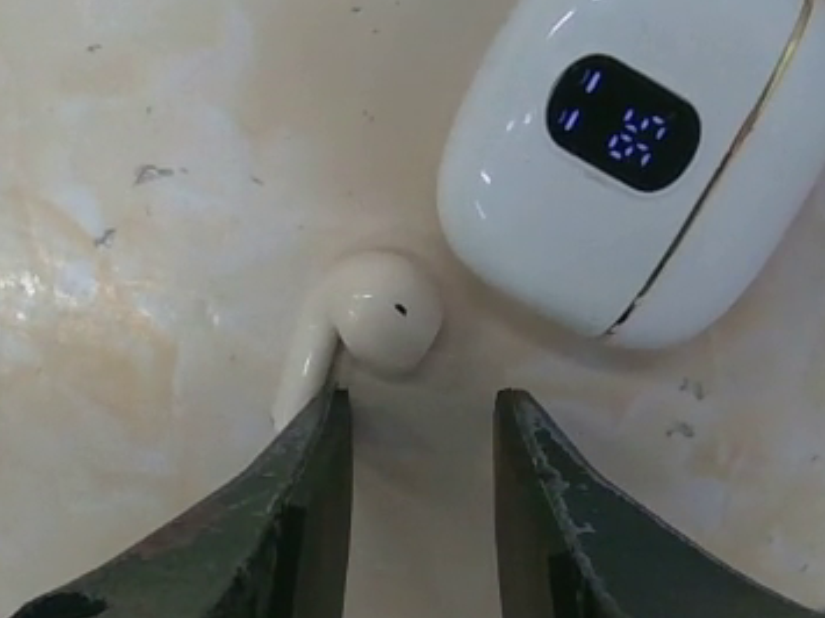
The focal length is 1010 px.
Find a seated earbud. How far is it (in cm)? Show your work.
Pixel: (370, 310)
Edges: (288, 354), (436, 287)
Apparent span = sqrt((436 - 288)^2 + (354 - 287)^2) = 162 px
Real span ≈ 2.4 cm
Depth = focal length * real span / apparent span = 1010 * 2.4 / 162 = 15.0 cm
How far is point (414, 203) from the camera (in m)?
0.145
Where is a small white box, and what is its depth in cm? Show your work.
Pixel: (649, 117)
Edges: (494, 42), (793, 216)
Apparent span = sqrt((793 - 494)^2 + (216 - 42)^2) = 346 px
Real span ≈ 4.4 cm
Depth = focal length * real span / apparent span = 1010 * 4.4 / 346 = 12.8 cm
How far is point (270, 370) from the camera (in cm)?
14.9
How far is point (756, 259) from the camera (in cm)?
13.0
